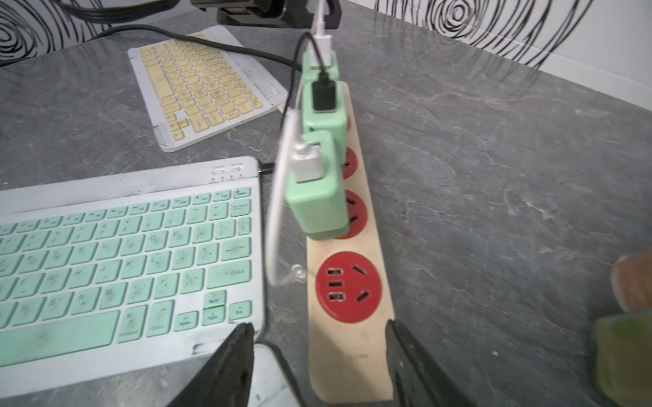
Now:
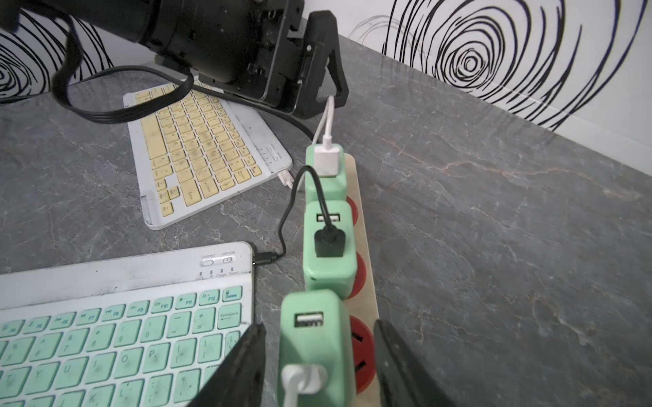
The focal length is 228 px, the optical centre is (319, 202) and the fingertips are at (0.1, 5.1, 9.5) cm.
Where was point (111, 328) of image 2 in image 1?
[139, 219]
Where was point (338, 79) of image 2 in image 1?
[331, 7]
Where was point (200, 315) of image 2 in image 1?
[215, 207]
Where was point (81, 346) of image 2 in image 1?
[114, 231]
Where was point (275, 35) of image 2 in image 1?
out of view
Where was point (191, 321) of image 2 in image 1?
[208, 211]
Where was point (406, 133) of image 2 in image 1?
[396, 73]
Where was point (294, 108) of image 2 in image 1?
[283, 10]
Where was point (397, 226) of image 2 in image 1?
[387, 143]
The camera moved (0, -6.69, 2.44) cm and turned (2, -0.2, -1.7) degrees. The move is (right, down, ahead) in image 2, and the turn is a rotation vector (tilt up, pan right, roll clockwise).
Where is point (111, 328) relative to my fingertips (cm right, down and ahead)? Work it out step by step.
In image 1: (139, 219)
Lens distortion: small
Corrected for the turn = (139, 219) rotated by (-2, 0.2, 1.7) degrees = (139, 222)
Shift in y = 222 - 328 = -106 px
Pixels from centre = 222 - 202 = 20 px
Depth = (focal length * move down - pixels from centre * move ahead) / shift = (228 * (-6.69) - 20 * 2.44) / (-106) = (-1525.32 - 48.8) / (-106) = -1574.12 / (-106) = 14.9 cm
Right of the camera ~ -13.6 cm
Down from the camera ~ 7.7 cm
Offset = (right, down, depth) - fingertips = (-13.6, 7.7, 14.9) - (0.1, 5.1, 9.5) = (-13.7, 2.6, 5.4) cm
Between the fingers? no
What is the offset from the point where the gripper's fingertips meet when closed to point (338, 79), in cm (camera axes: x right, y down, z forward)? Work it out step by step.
In image 1: (331, 7)
Lens distortion: small, but non-square pixels can throw off triangulation
Depth by eye ~ 20.1 cm
Right of the camera ~ 1.7 cm
Down from the camera ~ -10.1 cm
Offset = (right, down, depth) - fingertips = (1.7, -10.1, 20.1) - (0.1, 5.1, 9.5) = (1.6, -15.2, 10.6) cm
Between the fingers? no
